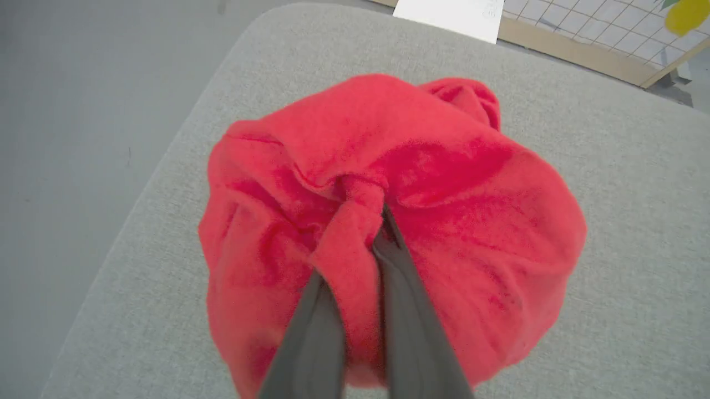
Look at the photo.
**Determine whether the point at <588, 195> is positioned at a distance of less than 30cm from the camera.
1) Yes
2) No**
1

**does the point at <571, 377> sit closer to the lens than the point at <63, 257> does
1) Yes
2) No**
1

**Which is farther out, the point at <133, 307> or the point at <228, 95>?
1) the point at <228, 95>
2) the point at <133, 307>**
1

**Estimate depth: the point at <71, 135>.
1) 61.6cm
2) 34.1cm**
1

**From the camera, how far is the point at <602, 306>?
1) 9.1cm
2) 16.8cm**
2

